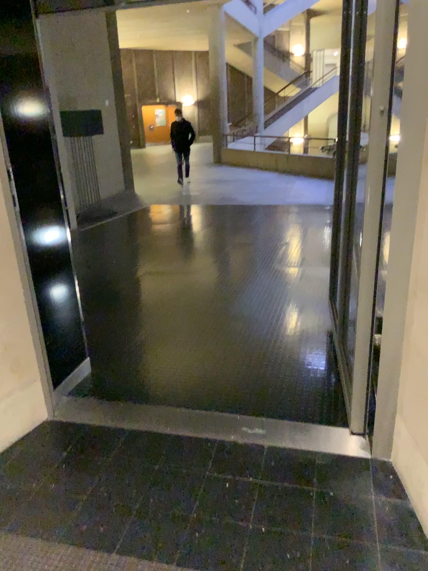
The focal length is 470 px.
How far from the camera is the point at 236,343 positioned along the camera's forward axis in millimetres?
2834

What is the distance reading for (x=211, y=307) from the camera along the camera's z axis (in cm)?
333

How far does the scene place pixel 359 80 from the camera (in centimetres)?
212

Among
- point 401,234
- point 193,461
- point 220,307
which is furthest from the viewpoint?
point 220,307

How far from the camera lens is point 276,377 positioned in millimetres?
2447

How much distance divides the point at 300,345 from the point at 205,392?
0.73 metres

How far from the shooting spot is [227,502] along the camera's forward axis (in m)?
1.64

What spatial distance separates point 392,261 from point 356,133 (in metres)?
0.89

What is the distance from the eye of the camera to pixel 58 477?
5.87ft

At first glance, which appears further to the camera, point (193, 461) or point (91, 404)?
point (91, 404)

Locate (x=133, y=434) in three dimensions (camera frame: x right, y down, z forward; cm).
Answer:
(-34, 66, 201)

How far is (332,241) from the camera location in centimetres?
243

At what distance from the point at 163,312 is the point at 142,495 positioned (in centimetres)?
171

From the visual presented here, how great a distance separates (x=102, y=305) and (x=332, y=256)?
153cm

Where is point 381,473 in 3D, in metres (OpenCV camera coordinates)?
(0.62, 0.71, 1.74)

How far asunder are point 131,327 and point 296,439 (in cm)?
150

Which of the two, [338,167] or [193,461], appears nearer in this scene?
[193,461]

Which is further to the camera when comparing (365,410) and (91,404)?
(91,404)

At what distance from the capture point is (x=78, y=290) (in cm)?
248

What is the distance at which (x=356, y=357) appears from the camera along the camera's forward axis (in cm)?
183

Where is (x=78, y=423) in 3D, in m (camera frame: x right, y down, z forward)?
(-0.60, 0.64, 2.09)

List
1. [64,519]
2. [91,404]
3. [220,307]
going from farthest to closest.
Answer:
[220,307]
[91,404]
[64,519]

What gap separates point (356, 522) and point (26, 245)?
1624 millimetres
